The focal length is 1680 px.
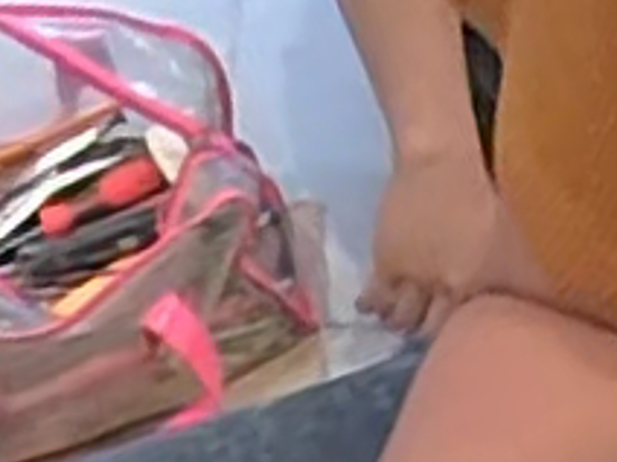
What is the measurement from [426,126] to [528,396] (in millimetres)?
763

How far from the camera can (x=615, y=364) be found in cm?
34.3

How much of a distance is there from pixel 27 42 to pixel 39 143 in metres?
0.093

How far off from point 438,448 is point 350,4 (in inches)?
30.29

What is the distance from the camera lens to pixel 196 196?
1169 millimetres

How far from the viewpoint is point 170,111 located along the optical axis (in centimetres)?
115.3

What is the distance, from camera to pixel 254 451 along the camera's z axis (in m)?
0.548

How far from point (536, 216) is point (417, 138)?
29.25 inches

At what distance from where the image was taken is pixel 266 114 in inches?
54.24

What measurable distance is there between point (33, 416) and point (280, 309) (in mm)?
193

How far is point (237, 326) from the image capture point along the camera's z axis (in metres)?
1.219

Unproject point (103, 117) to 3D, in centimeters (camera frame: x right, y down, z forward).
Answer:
(-15.0, -8.4, 125.9)

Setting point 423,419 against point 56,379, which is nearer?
point 423,419

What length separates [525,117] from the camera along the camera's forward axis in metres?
0.369

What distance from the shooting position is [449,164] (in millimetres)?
1109

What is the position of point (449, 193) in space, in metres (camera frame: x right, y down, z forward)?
(0.093, -0.025, 1.111)

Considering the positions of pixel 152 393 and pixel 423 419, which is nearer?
pixel 423 419

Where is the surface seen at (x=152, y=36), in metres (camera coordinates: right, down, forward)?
(-0.106, -0.133, 1.160)

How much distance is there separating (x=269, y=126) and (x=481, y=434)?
104.2 centimetres

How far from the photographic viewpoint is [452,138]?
1104mm
